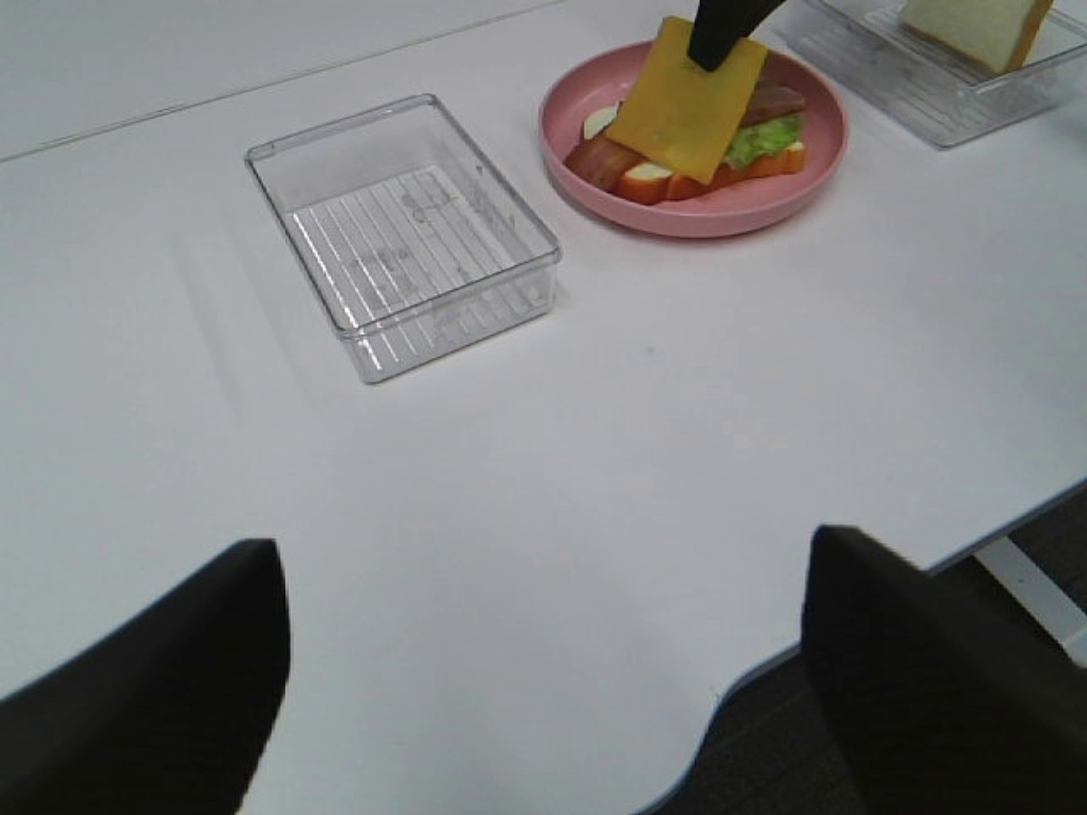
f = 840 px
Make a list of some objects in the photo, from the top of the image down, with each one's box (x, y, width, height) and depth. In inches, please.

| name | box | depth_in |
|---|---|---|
| pink plate | [540, 42, 308, 196] | 25.0 |
| bacon strip | [741, 83, 64, 43] | 22.8 |
| green lettuce | [724, 114, 78, 54] | 22.2 |
| bacon strip | [564, 132, 80, 60] | 21.9 |
| bread slice | [611, 141, 196, 64] | 21.5 |

